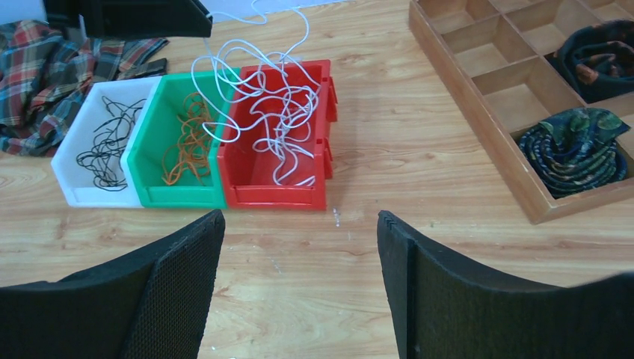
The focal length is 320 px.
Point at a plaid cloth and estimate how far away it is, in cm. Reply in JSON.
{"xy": [577, 162], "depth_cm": 29.4}
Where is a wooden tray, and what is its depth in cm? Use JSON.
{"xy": [487, 39], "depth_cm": 44.2}
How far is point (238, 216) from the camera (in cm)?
41.0
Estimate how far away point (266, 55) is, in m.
0.55
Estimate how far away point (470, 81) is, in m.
0.37
